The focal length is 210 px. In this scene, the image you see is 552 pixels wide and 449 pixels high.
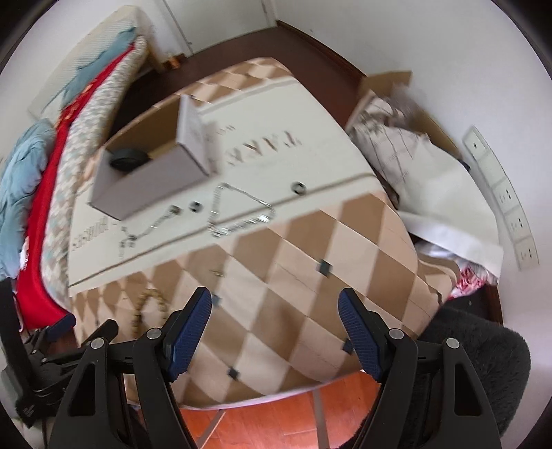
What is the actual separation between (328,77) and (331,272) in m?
1.189

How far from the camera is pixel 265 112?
286 millimetres

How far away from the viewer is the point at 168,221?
25.8 centimetres

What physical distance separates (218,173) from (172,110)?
137mm

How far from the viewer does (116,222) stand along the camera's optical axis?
11.18 inches

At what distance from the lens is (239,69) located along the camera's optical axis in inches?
13.75

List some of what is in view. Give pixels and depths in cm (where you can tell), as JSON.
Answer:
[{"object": "cloth", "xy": [310, 276], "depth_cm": 20.6}, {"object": "bracelet", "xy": [147, 308]}]

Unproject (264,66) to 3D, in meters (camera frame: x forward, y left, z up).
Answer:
(0.337, 0.021, 0.347)

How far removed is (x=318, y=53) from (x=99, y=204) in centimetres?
152.3

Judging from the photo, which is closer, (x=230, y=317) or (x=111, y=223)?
(x=230, y=317)

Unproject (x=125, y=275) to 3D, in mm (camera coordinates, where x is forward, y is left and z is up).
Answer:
(249, 214, -58)

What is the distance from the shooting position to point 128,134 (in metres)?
0.261

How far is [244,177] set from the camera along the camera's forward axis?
25.5 centimetres

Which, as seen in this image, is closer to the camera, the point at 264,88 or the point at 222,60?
the point at 264,88

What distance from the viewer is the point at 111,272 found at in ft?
0.842

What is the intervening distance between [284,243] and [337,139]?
0.505 feet

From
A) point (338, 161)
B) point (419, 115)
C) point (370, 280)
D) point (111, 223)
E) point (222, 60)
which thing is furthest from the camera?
point (222, 60)

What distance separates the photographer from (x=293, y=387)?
17.5 cm
